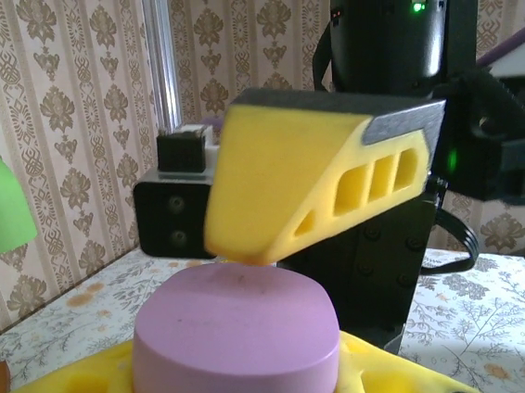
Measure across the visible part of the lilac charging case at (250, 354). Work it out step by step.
True size ~ 3.5 cm
Endpoints: (133, 354), (338, 354)
Size in the image = 338 - 133 = 205 px
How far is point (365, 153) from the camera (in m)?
0.073
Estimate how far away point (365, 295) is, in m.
0.146
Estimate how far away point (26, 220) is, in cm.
36.2
